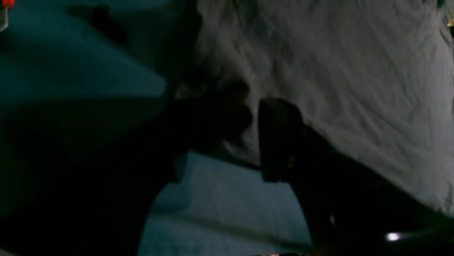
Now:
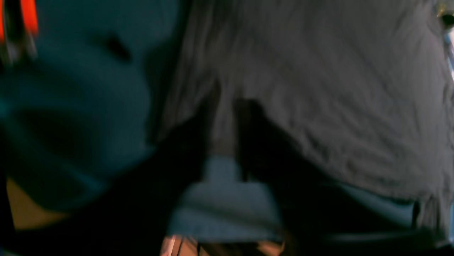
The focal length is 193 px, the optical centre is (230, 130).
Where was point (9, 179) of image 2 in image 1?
out of view
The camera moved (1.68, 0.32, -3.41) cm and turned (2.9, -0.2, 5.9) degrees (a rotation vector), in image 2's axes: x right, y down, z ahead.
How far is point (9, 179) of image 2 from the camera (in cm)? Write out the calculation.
Same point in image 1: out of view, so can't triangulate
Depth: about 9.6 cm
